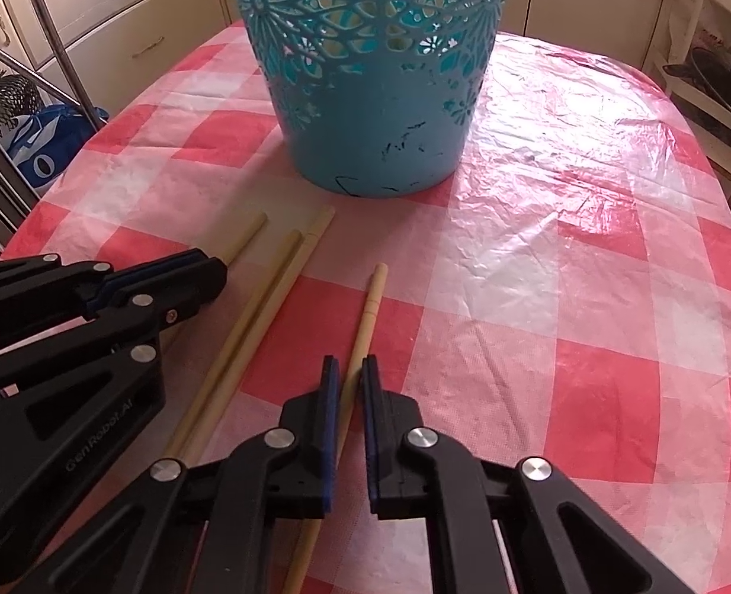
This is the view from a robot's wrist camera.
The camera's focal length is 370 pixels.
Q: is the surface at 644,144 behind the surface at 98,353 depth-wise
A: yes
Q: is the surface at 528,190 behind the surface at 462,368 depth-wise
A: yes
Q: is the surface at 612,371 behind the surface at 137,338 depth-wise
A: yes
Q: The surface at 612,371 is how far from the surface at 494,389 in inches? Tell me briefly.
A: Going straight from the surface at 494,389 to the surface at 612,371 covers 2.2 inches.
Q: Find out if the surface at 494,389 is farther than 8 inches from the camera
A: no
